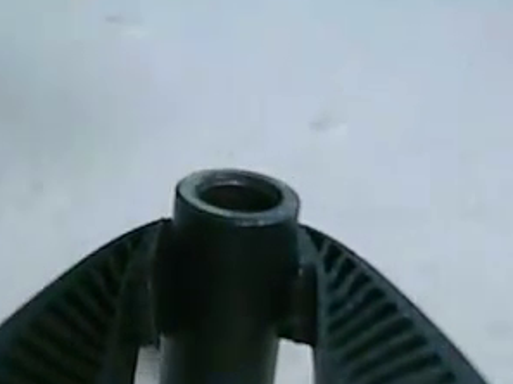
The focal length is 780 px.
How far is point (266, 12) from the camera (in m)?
0.423
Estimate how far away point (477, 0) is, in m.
0.453
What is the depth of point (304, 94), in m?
0.362
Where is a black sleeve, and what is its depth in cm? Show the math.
Pixel: (223, 353)
Edge pixels: (156, 299), (296, 299)
Apparent size = 296 − 156 = 140 px
Actual size ≈ 2.2 cm
Distance from the camera = focal length × actual size / apparent size = 780 × 2.2 / 140 = 12.3 cm
